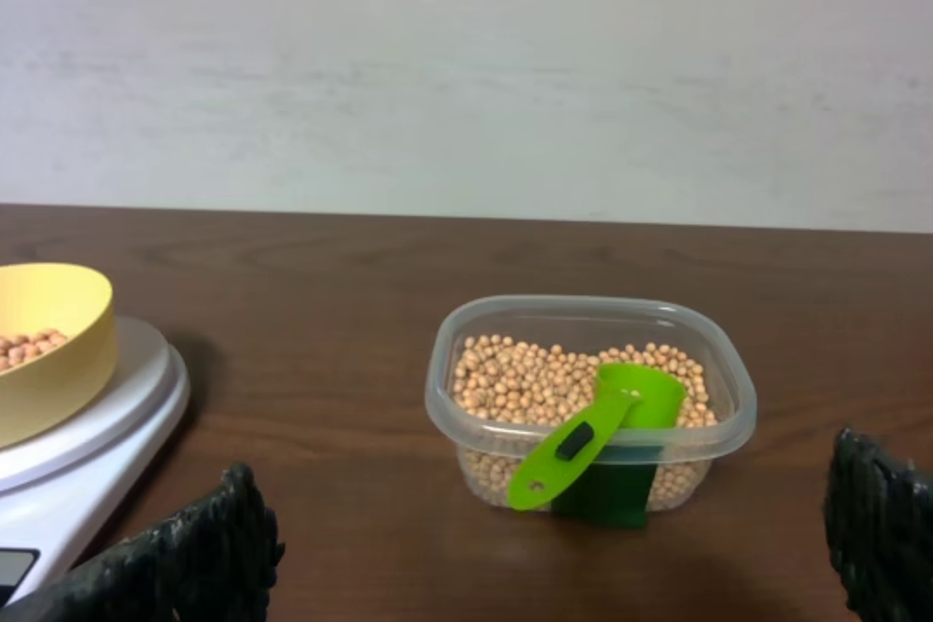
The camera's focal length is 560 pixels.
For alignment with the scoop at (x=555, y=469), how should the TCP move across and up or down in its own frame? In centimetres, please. right 1 cm; down 7 cm
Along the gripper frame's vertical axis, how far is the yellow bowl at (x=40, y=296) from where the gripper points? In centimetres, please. down 6 cm
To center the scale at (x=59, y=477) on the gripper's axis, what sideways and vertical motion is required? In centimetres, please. left 23 cm; down 12 cm
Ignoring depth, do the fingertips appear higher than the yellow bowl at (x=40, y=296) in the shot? no
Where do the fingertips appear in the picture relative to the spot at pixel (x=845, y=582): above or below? above
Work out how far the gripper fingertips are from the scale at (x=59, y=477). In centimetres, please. approx. 29 cm
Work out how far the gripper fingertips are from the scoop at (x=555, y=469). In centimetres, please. approx. 12 cm
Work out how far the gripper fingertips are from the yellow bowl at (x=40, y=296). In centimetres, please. approx. 36 cm
